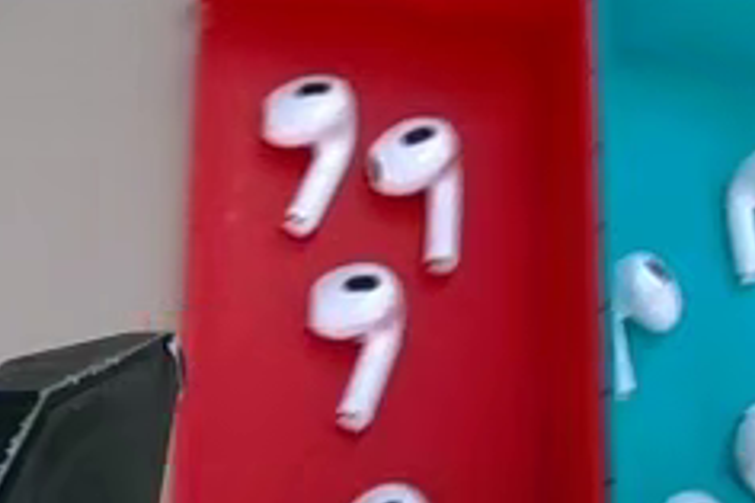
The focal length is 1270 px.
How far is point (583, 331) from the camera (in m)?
0.244
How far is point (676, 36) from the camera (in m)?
0.284
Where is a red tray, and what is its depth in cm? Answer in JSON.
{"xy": [462, 30], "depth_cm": 27.1}
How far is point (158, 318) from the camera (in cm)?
24.3
